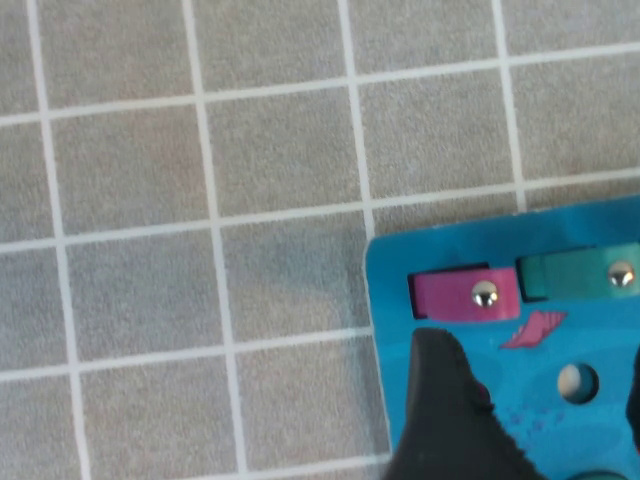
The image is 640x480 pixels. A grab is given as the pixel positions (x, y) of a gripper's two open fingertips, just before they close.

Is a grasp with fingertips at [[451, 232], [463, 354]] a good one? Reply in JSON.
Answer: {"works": true}

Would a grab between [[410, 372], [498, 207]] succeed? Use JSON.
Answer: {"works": true}

